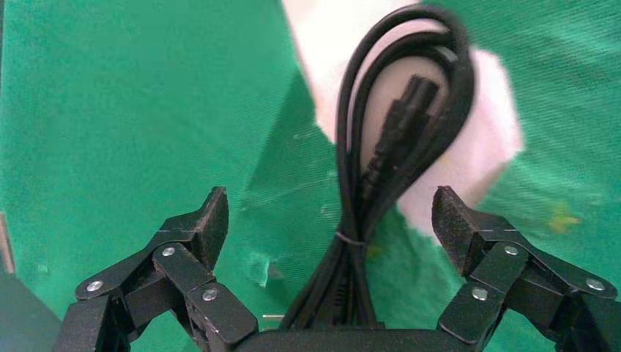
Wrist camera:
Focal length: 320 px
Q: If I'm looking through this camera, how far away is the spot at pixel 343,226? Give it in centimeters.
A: about 17.7 centimeters
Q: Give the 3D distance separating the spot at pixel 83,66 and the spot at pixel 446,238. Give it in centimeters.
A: about 27.4 centimeters
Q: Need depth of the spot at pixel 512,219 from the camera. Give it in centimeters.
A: about 16.0 centimeters
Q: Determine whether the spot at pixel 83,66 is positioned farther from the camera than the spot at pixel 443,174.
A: yes
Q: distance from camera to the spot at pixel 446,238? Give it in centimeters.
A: about 14.2 centimeters
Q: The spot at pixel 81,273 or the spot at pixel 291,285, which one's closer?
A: the spot at pixel 291,285
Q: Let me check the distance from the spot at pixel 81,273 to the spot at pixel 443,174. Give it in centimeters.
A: about 34.9 centimeters
